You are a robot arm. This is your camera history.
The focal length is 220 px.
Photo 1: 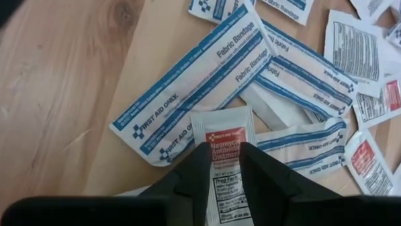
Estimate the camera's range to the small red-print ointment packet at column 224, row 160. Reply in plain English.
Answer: Estimated at 10.9 centimetres.
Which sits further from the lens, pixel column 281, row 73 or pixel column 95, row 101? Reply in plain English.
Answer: Pixel column 281, row 73 is the farther one.
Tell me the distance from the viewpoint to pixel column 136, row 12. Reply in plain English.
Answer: Maybe 9.4 centimetres.
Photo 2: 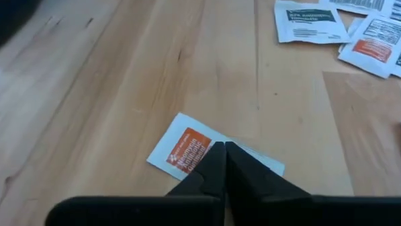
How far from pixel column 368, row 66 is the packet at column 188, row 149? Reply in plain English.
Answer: Somewhere around 10.8 centimetres.
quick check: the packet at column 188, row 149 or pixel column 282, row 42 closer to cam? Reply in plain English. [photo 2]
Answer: Looks like the packet at column 188, row 149.
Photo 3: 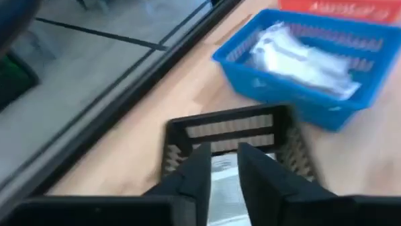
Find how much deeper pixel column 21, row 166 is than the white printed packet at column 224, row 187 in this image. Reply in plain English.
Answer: 139.4 centimetres more distance.
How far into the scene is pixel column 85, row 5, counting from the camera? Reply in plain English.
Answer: Roughly 361.2 centimetres from the viewpoint.
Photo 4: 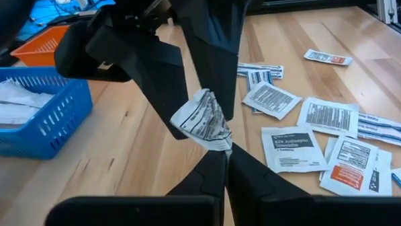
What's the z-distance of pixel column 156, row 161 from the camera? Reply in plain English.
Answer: 22.4 centimetres or so.
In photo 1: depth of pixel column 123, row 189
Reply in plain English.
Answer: About 9.3 centimetres.
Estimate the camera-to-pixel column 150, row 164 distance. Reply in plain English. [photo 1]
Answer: 9.7 centimetres from the camera.
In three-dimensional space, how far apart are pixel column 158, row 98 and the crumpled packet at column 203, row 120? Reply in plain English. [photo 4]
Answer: About 3.9 centimetres, straight-line.
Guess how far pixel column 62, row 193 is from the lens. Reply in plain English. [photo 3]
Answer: Around 25.3 centimetres.
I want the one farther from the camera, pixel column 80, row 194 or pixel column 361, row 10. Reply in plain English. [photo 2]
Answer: Pixel column 361, row 10 is more distant.
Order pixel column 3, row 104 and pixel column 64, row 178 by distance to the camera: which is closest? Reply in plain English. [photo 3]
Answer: Pixel column 64, row 178 sits closer.
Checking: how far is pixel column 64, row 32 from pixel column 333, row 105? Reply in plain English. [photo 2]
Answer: My estimate is 16.7 centimetres.
